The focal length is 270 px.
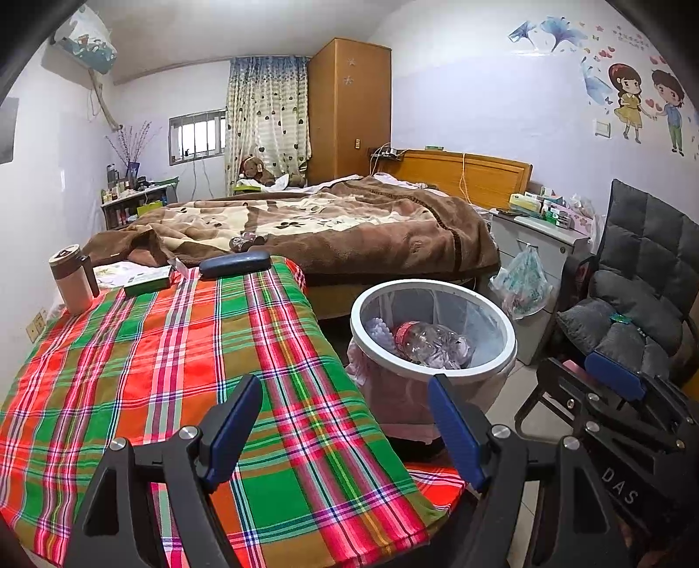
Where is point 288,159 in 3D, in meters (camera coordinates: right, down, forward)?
(-0.604, -1.516, 2.433)

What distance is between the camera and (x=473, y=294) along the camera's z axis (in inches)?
16.46

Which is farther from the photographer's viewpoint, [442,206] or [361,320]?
[442,206]

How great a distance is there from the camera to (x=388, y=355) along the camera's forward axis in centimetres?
29.3

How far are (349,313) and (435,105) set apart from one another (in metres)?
1.71

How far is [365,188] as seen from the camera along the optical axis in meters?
1.68

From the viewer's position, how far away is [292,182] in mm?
2435

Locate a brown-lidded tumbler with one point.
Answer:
(72, 280)

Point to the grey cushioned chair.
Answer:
[634, 297]

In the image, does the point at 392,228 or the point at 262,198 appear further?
the point at 262,198

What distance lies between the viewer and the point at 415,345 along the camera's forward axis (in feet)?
1.28

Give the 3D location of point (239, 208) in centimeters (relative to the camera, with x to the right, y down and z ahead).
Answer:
(-57.0, -52.0, 128.0)

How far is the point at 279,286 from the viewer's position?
0.43 m

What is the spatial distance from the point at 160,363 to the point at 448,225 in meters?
1.09

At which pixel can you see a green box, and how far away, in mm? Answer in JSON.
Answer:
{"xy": [149, 280], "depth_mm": 418}

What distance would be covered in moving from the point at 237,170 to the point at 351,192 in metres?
1.35

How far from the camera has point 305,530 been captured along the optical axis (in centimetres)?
13.3

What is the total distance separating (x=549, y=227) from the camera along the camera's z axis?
741 millimetres

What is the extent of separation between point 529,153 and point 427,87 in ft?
3.35

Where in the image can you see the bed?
(328,227)

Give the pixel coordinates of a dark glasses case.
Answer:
(236, 264)

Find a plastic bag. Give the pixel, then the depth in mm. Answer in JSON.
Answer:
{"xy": [522, 280], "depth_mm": 838}

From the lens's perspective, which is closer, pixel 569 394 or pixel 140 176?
pixel 569 394
